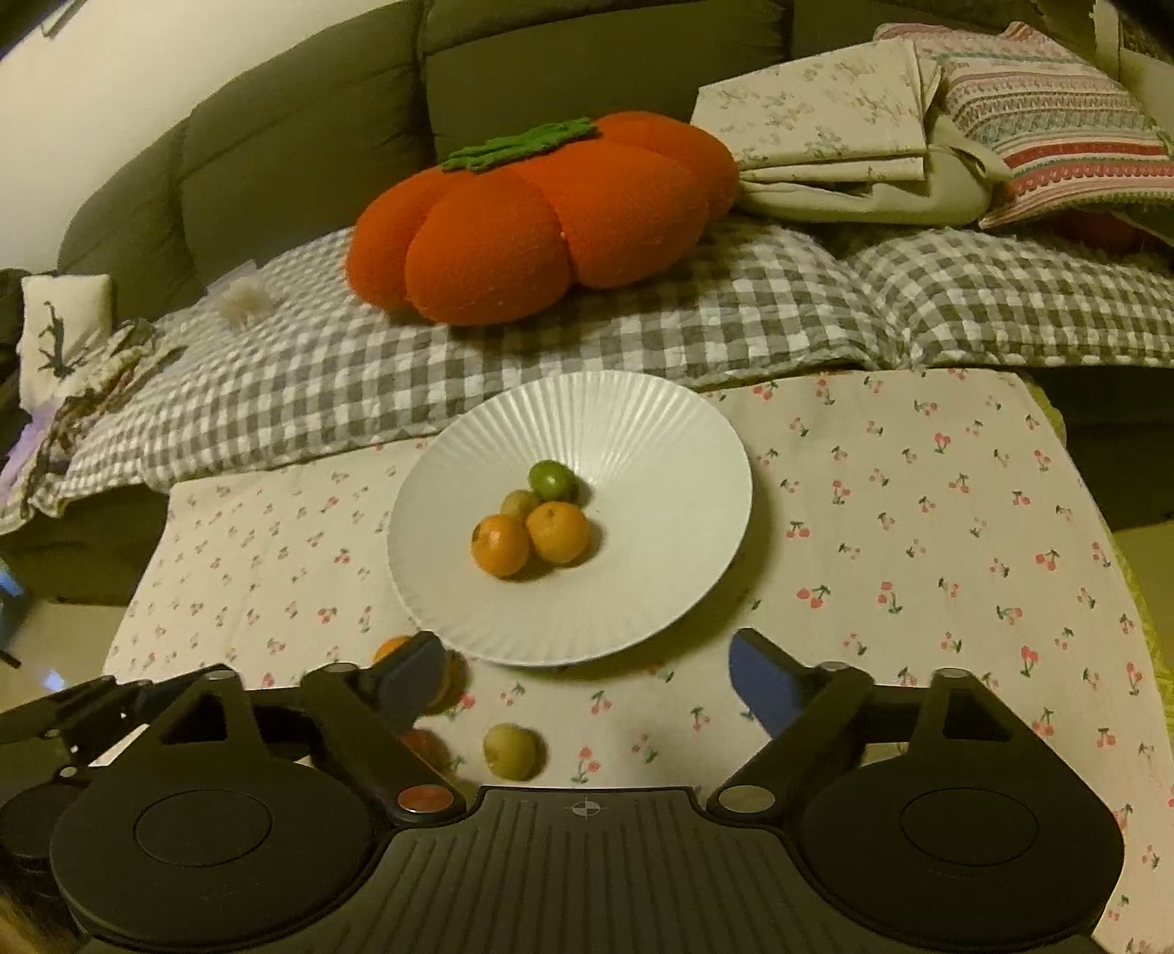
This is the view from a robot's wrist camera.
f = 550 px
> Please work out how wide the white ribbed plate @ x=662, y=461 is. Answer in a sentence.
Width-wise, the white ribbed plate @ x=662, y=461 comes in at 21.0 cm.
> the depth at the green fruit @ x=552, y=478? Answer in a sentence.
Seen from the camera, the green fruit @ x=552, y=478 lies at a depth of 33.5 cm.
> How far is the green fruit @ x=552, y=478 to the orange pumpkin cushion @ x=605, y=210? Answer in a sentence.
The distance from the green fruit @ x=552, y=478 to the orange pumpkin cushion @ x=605, y=210 is 19.6 cm.
